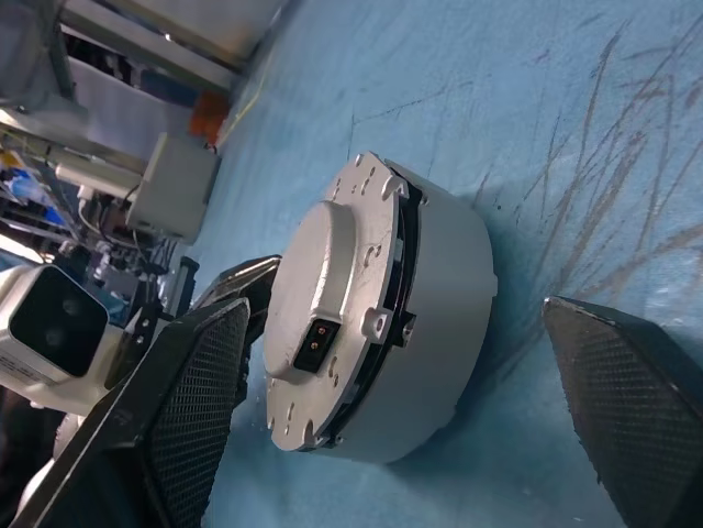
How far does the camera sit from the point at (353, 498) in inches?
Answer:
5.9
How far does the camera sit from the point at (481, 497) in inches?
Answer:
4.2
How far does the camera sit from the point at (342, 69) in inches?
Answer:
12.8
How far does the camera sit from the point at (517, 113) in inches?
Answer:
5.6
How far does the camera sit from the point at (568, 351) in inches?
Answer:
3.4
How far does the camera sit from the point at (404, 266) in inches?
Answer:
4.0
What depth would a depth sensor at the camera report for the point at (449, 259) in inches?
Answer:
4.1
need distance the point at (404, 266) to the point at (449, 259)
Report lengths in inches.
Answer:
0.5
